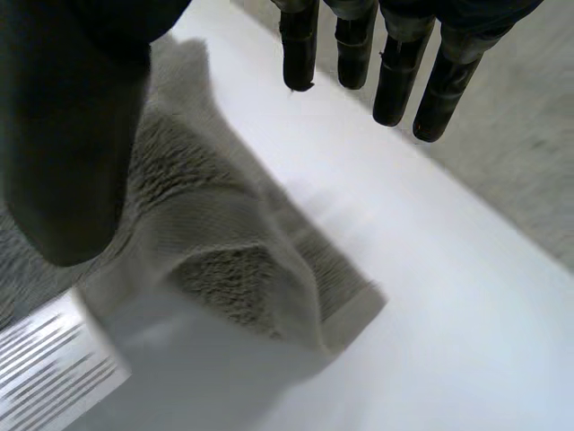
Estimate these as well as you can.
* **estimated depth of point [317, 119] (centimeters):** 49.8
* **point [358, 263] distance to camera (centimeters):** 37.1
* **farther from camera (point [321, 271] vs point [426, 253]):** point [426, 253]
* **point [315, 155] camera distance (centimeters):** 44.8
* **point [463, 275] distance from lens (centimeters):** 42.0
